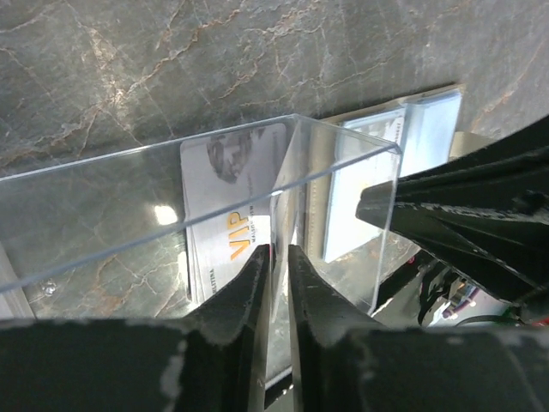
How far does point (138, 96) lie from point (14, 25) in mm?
41

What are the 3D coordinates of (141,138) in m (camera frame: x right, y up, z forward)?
(-0.052, 0.026, 0.146)

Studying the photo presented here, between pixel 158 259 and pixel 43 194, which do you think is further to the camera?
pixel 158 259

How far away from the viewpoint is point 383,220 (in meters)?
0.170

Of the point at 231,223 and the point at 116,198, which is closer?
the point at 116,198

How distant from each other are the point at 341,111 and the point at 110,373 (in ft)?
0.656

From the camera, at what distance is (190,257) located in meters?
0.181

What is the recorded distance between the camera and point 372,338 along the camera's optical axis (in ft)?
0.105

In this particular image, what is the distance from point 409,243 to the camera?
0.337 meters

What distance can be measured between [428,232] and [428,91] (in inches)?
5.36

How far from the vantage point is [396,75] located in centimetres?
23.0

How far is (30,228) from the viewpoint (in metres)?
0.133

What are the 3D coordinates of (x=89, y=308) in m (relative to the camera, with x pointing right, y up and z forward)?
(-0.079, -0.044, 0.160)

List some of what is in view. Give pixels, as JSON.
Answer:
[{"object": "clear plastic case", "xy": [171, 172]}]

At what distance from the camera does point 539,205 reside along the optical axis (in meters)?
0.114

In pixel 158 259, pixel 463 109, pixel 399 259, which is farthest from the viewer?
pixel 399 259

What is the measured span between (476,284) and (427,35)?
0.525 feet

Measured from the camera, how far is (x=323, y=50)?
0.185m
